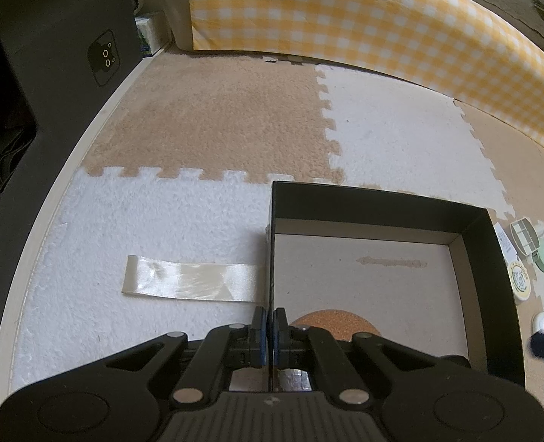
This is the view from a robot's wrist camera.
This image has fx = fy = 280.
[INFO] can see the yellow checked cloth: yes
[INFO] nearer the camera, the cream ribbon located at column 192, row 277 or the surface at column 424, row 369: surface at column 424, row 369
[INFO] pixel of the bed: bed not visible
